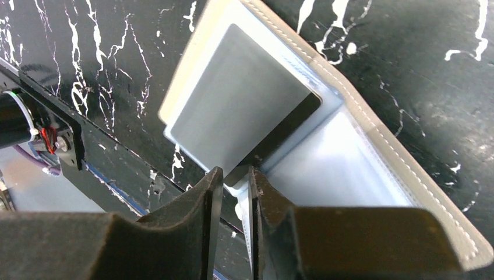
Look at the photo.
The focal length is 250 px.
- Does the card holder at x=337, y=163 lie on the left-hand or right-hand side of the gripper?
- From what I can see, right.
